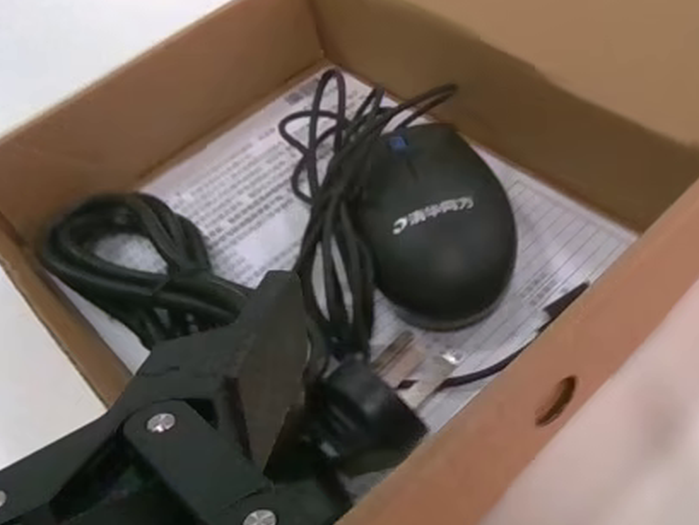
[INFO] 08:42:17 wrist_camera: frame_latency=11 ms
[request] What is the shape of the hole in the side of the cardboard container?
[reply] Round or oval.
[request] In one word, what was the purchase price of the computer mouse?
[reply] Unknown.
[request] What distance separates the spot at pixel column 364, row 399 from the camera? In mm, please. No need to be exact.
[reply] 249
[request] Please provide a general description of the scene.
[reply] An open cardboard box rests on a pale surface and holds a black computer mouse, dark cables and a plug with metal prongs. Printed paper is visible at the bottom of the box. Part of a black mechanical gripper extends into view from the lower left.
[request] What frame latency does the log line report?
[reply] The reported frame latency is 11 ms.
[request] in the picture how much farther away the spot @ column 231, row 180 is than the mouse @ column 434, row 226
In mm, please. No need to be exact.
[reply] 94
